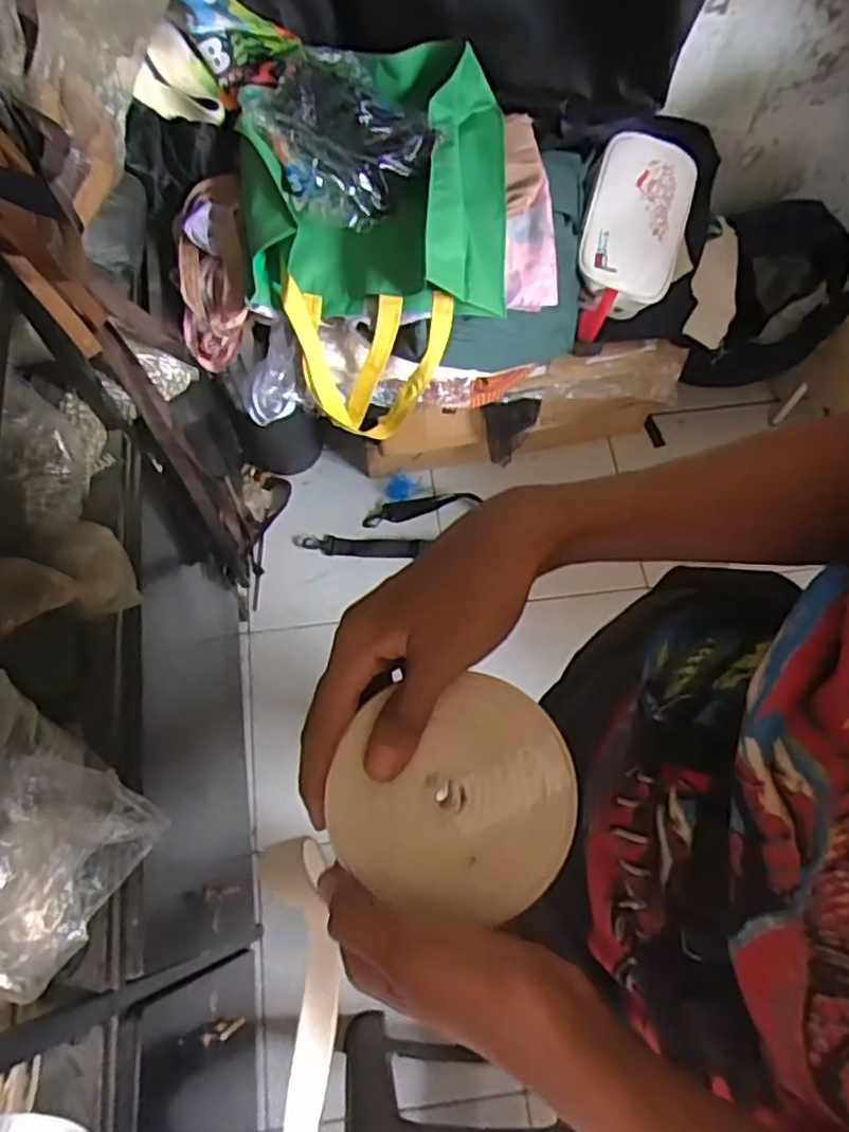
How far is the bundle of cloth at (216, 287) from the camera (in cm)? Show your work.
Edge pixels: (206, 179), (221, 373)
Actual size ≈ 26.3 cm
Size in the image = √((221 − 206)² + (373 − 179)²) = 195 px
Focal length ≈ 710 px
Distance = focal length × actual size / size in the image = 710 × 26.3 / 195 = 95.8 cm
